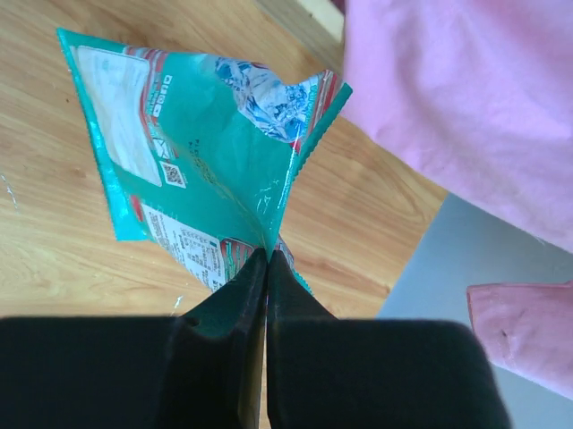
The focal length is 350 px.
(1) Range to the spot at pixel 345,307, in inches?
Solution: Approximately 17.9 in.
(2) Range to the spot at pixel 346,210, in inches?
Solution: Approximately 15.4 in.
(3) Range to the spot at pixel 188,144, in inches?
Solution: Approximately 5.2 in.
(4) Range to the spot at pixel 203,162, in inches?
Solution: Approximately 5.2 in.
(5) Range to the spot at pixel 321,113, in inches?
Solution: Approximately 4.7 in.
